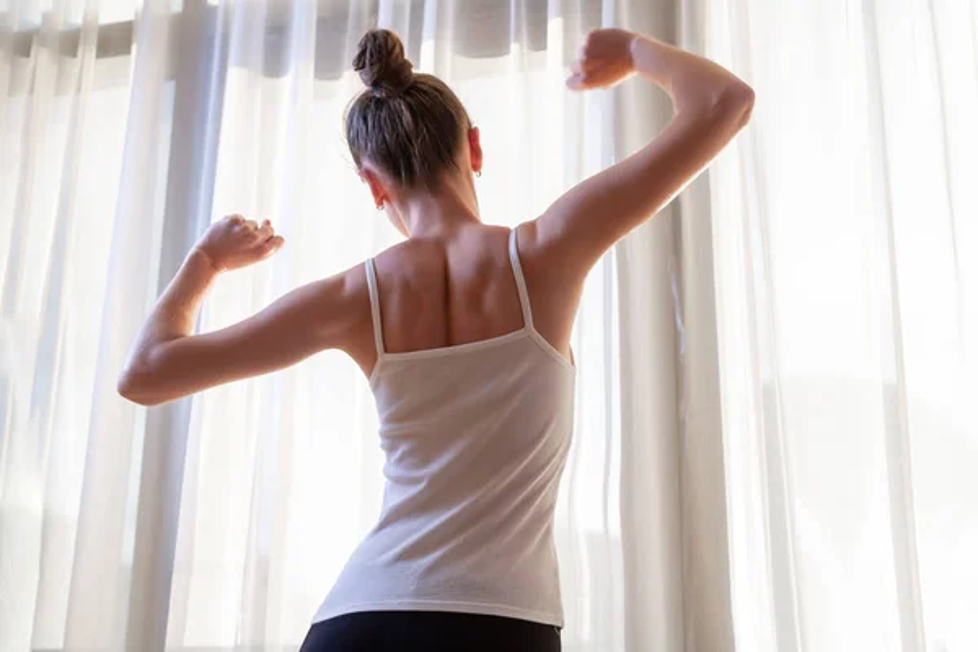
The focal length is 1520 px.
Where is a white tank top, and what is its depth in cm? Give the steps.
Pixel: (466, 476)
Edge pixels: (437, 610), (512, 232)
Apparent size = sqrt((512 - 437)^2 + (610 - 232)^2) = 385 px
Physical size ≈ 51.4 cm
Distance = focal length * physical size / apparent size = 1520 * 51.4 / 385 = 202.9 cm
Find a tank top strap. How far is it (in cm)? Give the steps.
Pixel: (520, 281)
Edge pixels: (511, 232), (530, 328)
Apparent size = sqrt((530 - 511)^2 + (328 - 232)^2) = 98 px
Physical size ≈ 13.3 cm
Distance = focal length * physical size / apparent size = 1520 * 13.3 / 98 = 206.3 cm
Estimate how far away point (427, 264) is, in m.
2.116
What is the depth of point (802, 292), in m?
2.631
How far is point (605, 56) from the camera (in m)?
2.191
